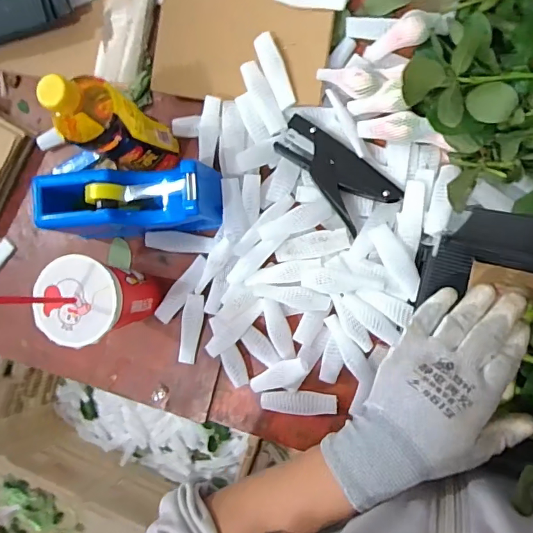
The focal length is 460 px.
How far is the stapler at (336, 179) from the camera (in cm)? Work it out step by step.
Edges: (295, 113), (374, 201)
True size: about 13.2 cm
Apparent size = sqrt((374 - 295)^2 + (201 - 113)^2) = 118 px
Distance from the camera = focal length * true size / apparent size = 460 * 13.2 / 118 = 51.5 cm
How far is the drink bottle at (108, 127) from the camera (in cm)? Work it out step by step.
Edges: (36, 91), (180, 153)
True size: about 16.4 cm
Apparent size = sqrt((180 - 36)^2 + (153 - 91)^2) = 157 px
Distance from the camera = focal length * true size / apparent size = 460 * 16.4 / 157 = 48.1 cm
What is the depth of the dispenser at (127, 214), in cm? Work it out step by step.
Edges: (31, 207), (221, 194)
True size: about 21.6 cm
Apparent size = sqrt((221 - 31)^2 + (207 - 194)^2) = 190 px
Distance from the camera = focal length * true size / apparent size = 460 * 21.6 / 190 = 52.3 cm
